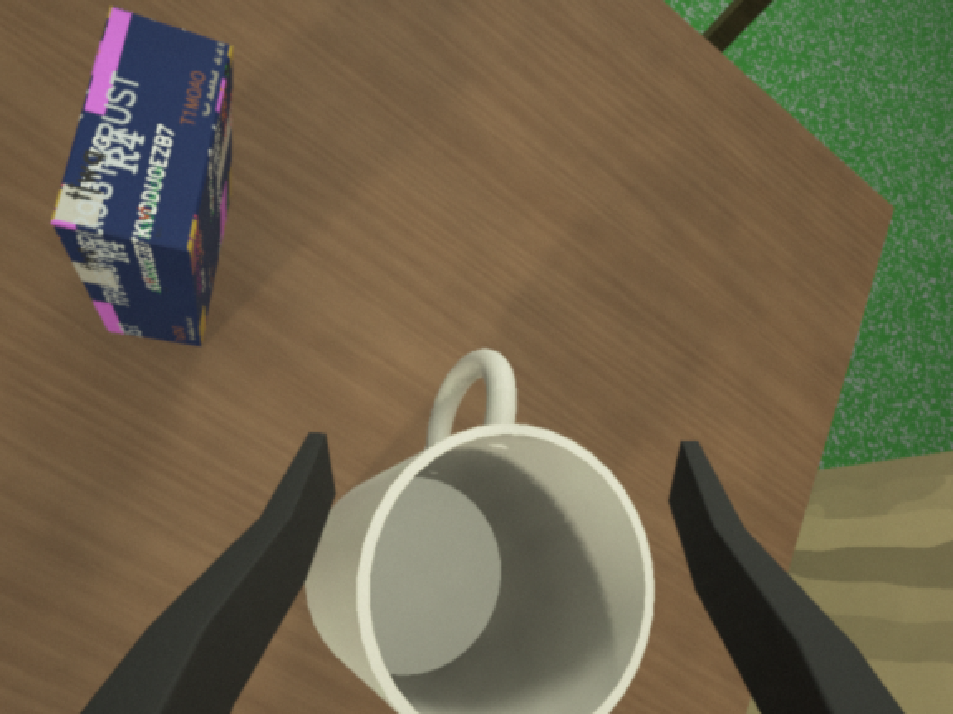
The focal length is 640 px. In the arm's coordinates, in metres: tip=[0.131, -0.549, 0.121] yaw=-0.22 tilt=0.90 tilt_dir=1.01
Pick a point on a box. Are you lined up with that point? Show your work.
Box: pixel (149, 178)
Going straight down, the gripper lands at: (374, 508)
Error right in the image ≈ -0.088 m
Error up in the image ≈ 0.083 m
Image right, in the arm's axes = (cos(yaw), sin(yaw)) = (cos(-0.22), sin(-0.22)) = (0.976, -0.218)
Image up, in the arm's axes = (-sin(yaw), cos(yaw)) = (0.218, 0.976)
Move = error right · image right + error up · image up = -0.088 · (0.976, -0.218) + 0.083 · (0.218, 0.976) = (-0.068, 0.100) m
Goal = tip + move = (0.131, -0.549) + (-0.068, 0.100) = (0.063, -0.449) m
Length of the move = √((-0.068)² + 0.100²) = 0.121 m
Lined up (within 0.02 m)? 0.121 ≥ 0.02, so no
